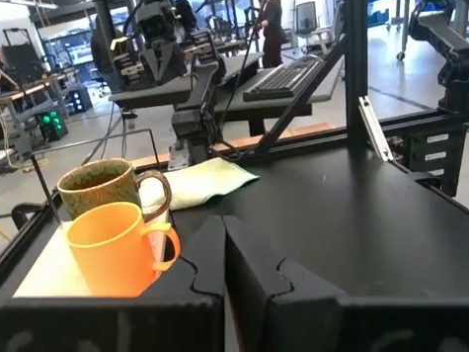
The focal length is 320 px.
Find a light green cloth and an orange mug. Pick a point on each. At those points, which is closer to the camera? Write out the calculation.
Light green cloth: pixel (209, 179), depth ≈ 63.5 cm
Orange mug: pixel (122, 276), depth ≈ 32.8 cm
Compare the depths: 32.8 < 63.5
Closer to the camera: orange mug
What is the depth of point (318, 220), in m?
0.476
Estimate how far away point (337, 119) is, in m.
0.820
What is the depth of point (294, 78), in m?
0.929
